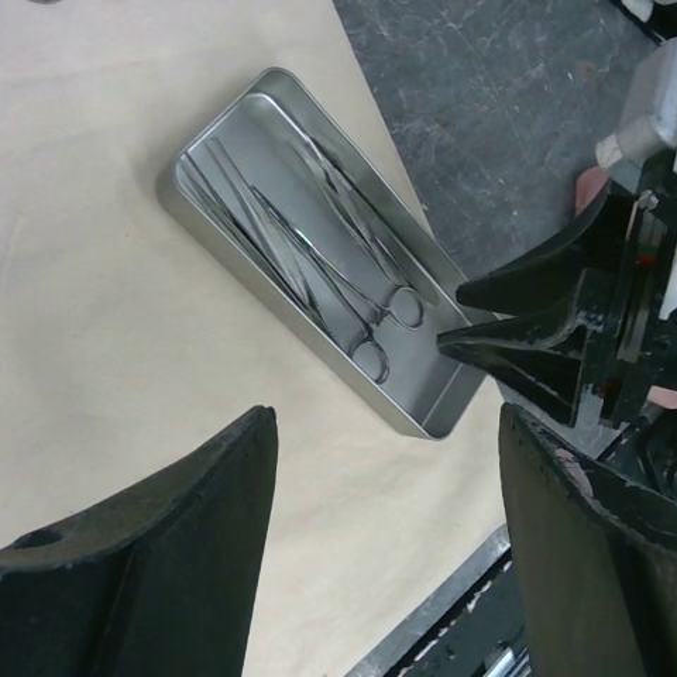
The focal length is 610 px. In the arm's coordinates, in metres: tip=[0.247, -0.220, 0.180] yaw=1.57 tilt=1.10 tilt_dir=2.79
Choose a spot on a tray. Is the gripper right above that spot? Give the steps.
Tray: at (272, 116)
Going straight down, the gripper lands at: (191, 413)
Gap right in the image ≈ 0.036 m
Gap up in the image ≈ 0.155 m
Image right, in the arm's axes = (cos(yaw), sin(yaw)) = (cos(1.57), sin(1.57)) = (0.001, 1.000)
Image up, in the arm's axes = (-sin(yaw), cos(yaw)) = (-1.000, 0.001)
Move = gap right × image right + gap up × image up = 0.036 × (0.001, 1.000) + 0.155 × (-1.000, 0.001) = (-0.155, 0.036) m
Goal = tip + move = (0.247, -0.220) + (-0.155, 0.036) = (0.092, -0.184) m
Length of the move = √((-0.155)² + 0.036²) = 0.159 m
Lined up (within 0.02 m)? 0.159 ≥ 0.02, so no
